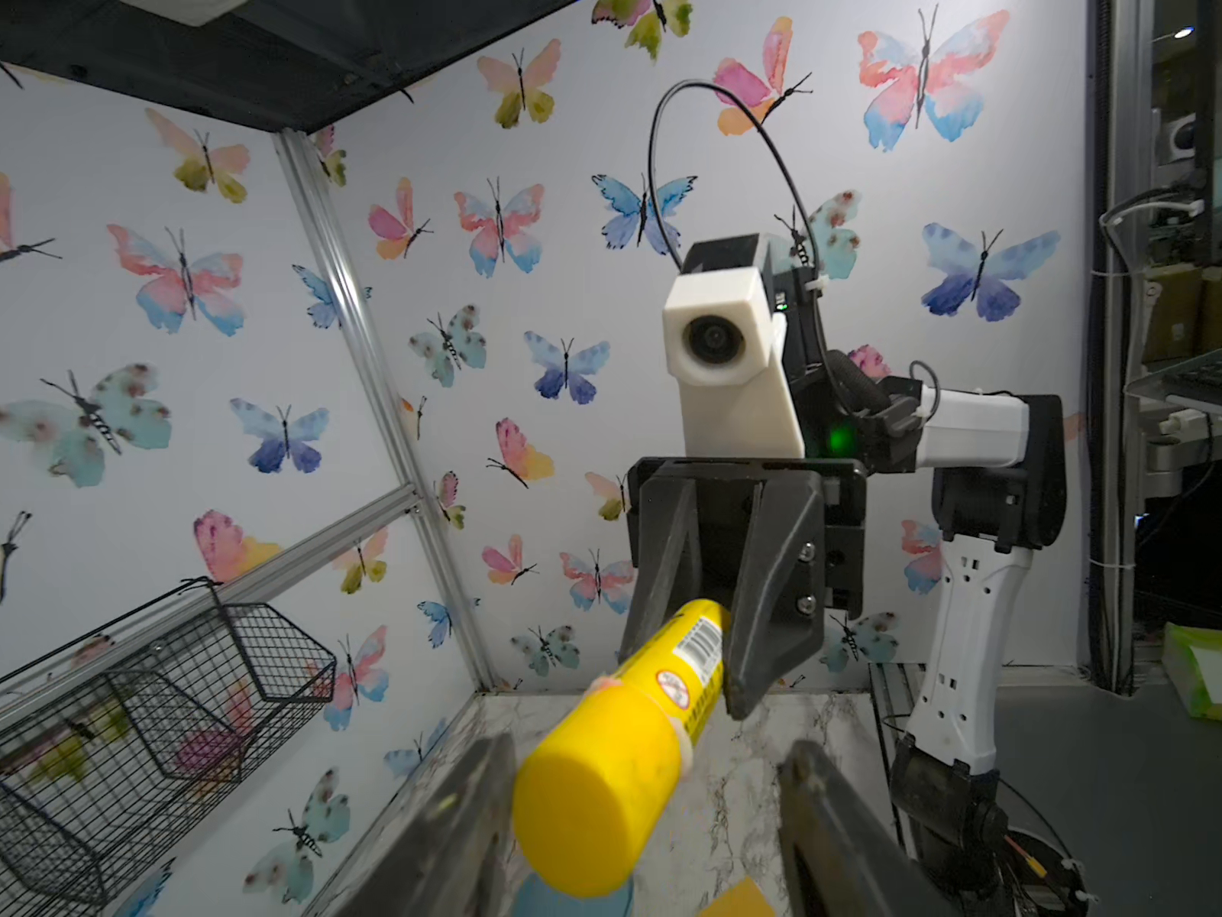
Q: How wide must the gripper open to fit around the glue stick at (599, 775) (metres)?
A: 0.026 m
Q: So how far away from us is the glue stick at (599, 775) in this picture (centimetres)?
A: 8.4 cm
